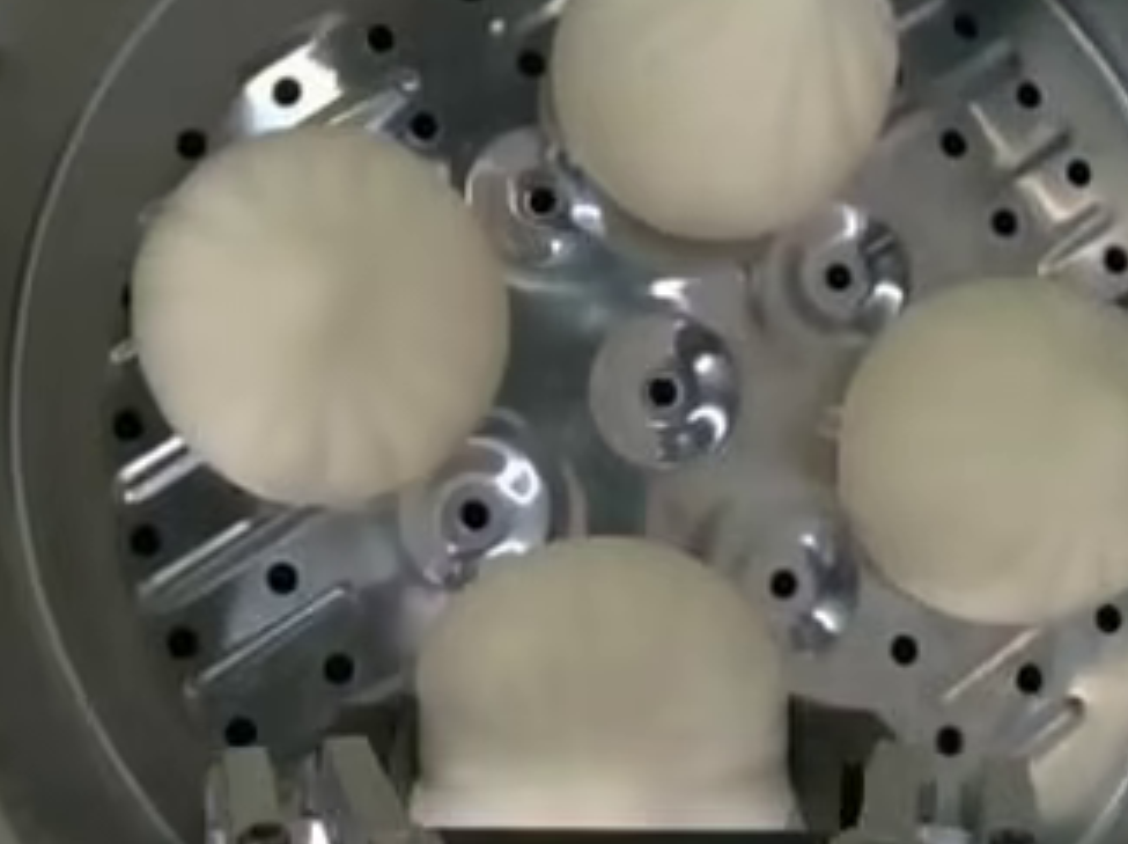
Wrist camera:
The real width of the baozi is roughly 7 centimetres.
